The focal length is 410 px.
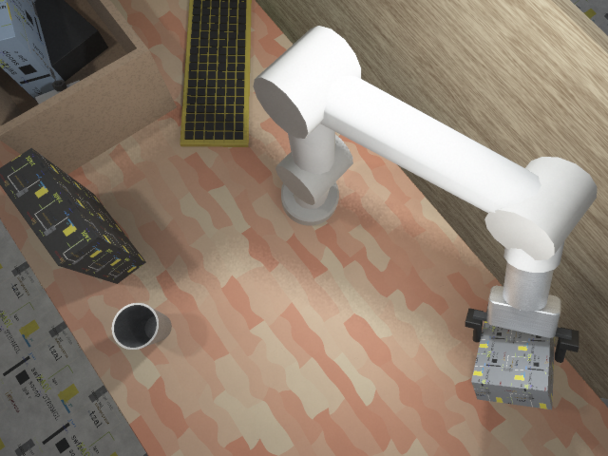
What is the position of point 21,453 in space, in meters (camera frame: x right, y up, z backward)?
(-0.986, -0.788, -1.452)

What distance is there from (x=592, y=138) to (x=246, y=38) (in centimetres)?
65.4

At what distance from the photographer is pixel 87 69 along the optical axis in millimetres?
836

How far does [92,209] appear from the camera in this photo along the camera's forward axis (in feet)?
2.15

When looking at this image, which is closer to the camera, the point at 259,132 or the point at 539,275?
the point at 539,275

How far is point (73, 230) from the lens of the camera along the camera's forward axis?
1.825 ft

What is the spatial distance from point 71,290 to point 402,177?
64.0cm

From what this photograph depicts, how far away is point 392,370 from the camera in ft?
2.34

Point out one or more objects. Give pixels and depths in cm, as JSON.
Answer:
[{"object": "keyboard", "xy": [217, 74], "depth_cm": 83.2}, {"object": "cup", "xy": [140, 326], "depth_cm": 69.4}, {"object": "box", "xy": [67, 218], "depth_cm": 56.0}]

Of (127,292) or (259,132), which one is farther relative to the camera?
(259,132)

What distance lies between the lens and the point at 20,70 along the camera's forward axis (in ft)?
2.38

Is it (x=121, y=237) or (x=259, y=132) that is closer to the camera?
(x=121, y=237)

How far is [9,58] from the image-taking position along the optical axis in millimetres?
694

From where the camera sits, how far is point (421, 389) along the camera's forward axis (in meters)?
0.71

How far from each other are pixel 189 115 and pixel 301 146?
37.0 cm

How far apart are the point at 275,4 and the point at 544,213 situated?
0.99 metres

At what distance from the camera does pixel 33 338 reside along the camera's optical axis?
61.02 inches

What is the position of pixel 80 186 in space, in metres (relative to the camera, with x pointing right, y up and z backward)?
(-0.378, 0.070, -0.701)
